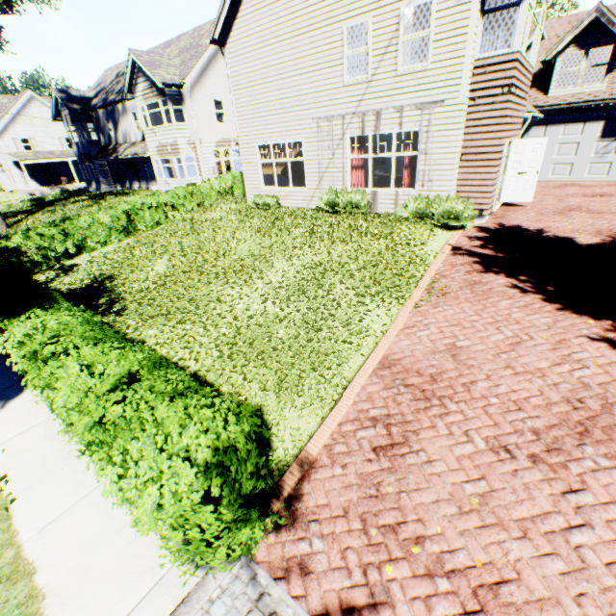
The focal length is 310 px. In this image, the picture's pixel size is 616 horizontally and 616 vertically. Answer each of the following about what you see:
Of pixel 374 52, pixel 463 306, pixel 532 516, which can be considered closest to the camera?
pixel 532 516

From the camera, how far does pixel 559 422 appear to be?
14.2 ft

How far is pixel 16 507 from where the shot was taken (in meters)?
4.12

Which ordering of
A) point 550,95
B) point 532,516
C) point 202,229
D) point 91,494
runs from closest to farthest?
point 532,516, point 91,494, point 202,229, point 550,95

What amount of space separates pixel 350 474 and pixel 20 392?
6.76m

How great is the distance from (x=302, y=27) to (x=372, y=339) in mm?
11950

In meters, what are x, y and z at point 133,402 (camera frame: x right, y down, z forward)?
(-1.91, 1.04, 3.36)

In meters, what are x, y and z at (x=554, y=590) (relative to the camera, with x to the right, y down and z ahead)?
(2.37, 2.71, 2.96)

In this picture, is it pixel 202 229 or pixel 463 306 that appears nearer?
pixel 463 306

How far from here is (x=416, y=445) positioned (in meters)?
4.36

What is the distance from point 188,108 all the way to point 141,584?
83.1 feet

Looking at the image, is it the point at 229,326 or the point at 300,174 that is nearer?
the point at 229,326

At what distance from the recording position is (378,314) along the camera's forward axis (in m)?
7.09

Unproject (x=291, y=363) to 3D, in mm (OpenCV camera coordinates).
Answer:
(-334, 1098, 6113)

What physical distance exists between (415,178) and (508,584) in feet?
37.5

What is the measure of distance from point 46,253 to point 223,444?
1451 cm

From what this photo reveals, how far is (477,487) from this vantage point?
12.5 feet

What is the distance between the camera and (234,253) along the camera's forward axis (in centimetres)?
1112

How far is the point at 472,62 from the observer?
9.12 m

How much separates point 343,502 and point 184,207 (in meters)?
17.0

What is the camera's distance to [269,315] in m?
7.59

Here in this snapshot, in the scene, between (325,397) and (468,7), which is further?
(468,7)

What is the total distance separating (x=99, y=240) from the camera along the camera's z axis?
13961mm
